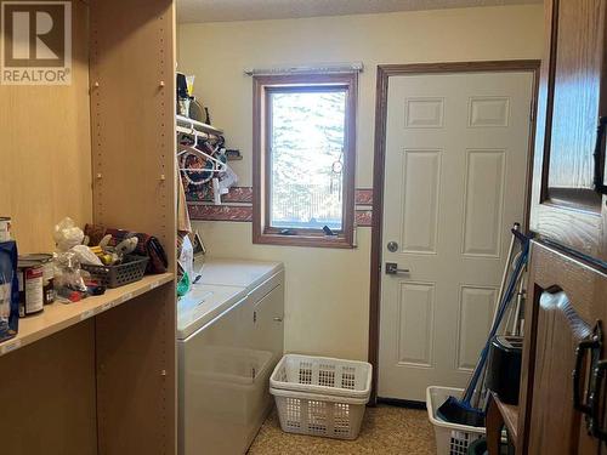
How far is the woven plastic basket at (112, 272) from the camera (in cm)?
130.4
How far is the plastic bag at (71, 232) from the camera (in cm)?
131.8
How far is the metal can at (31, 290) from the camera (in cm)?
103.7
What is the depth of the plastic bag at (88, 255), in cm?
130.0
